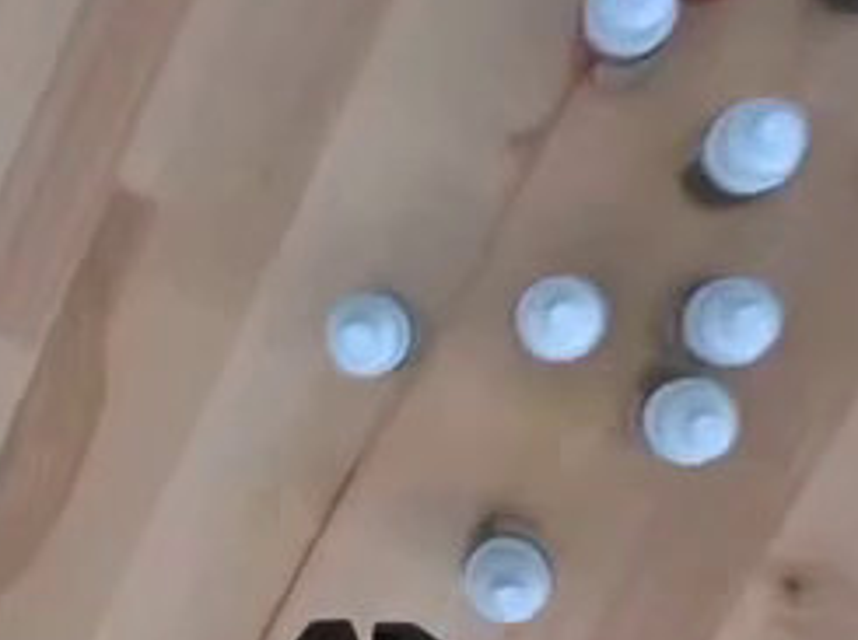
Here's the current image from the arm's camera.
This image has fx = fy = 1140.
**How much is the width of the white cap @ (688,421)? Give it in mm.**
18

